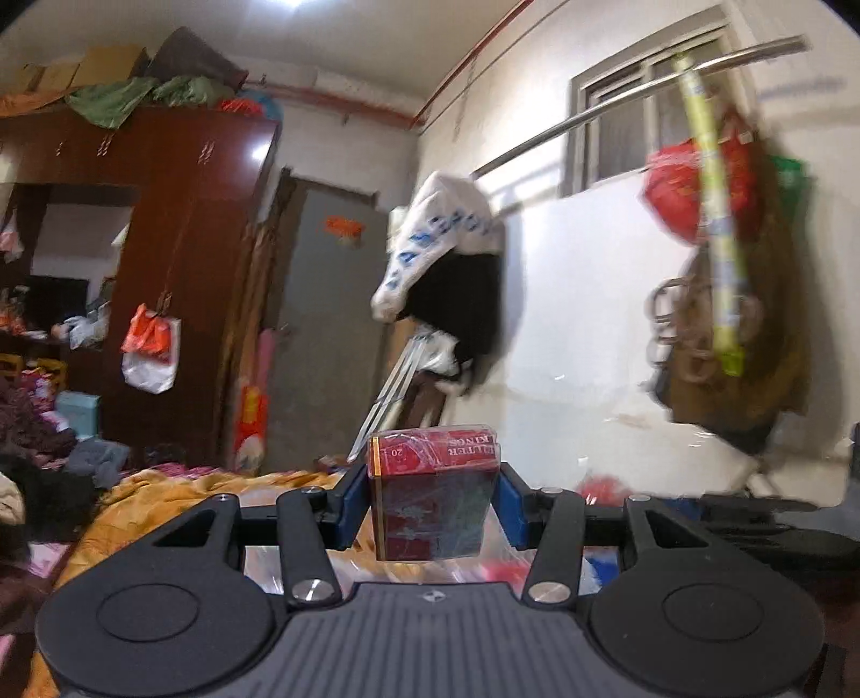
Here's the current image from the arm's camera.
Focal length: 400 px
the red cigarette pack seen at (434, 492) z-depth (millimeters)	134
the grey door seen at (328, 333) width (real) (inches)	29.0
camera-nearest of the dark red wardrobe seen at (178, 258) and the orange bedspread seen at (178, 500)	orange bedspread
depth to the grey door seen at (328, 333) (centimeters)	267.1
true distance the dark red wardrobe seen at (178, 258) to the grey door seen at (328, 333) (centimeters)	114.4
